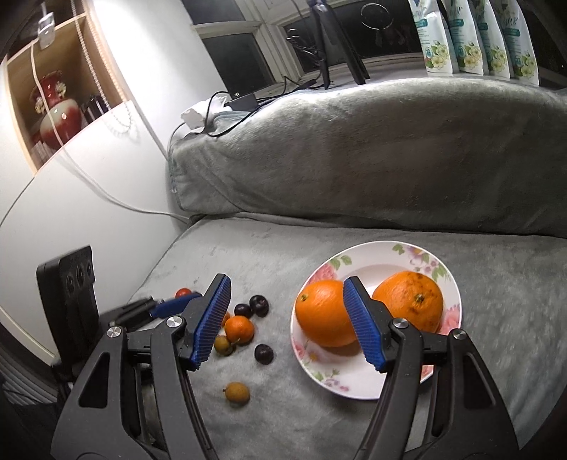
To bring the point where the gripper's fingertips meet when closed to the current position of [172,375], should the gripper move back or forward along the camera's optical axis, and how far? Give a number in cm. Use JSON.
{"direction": "back", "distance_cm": 8.3}

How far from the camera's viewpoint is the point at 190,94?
1.704 ft

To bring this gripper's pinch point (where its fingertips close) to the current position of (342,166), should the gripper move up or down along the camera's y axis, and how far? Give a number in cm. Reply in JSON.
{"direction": "up", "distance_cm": 10.8}

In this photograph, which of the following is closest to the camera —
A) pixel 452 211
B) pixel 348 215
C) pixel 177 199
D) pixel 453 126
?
pixel 453 126

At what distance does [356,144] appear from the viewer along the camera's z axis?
0.23 m

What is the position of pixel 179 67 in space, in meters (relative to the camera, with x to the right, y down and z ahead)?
(-0.313, -0.463, 0.469)

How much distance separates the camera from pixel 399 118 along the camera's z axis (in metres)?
0.19

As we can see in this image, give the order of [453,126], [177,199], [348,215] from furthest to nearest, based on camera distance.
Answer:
1. [177,199]
2. [348,215]
3. [453,126]

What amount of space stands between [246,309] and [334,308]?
0.15 metres

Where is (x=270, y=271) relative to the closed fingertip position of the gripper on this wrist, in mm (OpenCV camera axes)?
(-23, 37, 201)

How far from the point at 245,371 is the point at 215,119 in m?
0.40

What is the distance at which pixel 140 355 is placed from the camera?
57mm

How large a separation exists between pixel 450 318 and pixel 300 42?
1.392 feet

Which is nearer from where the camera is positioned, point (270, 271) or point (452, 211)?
point (452, 211)

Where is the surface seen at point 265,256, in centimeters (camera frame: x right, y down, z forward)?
(-3.3, 5.4, 36.1)

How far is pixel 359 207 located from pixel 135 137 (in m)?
0.54

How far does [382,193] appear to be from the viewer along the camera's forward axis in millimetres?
265

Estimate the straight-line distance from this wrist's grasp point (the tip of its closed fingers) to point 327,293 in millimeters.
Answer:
65

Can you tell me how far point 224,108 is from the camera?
0.38 metres

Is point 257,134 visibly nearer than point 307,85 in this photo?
Yes

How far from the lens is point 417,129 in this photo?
0.19 m

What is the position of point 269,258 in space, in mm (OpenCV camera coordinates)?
(-26, 57, 353)

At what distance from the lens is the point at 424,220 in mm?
260

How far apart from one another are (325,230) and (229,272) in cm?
17.8

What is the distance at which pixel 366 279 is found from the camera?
0.24 m

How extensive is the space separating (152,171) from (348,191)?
0.48 meters
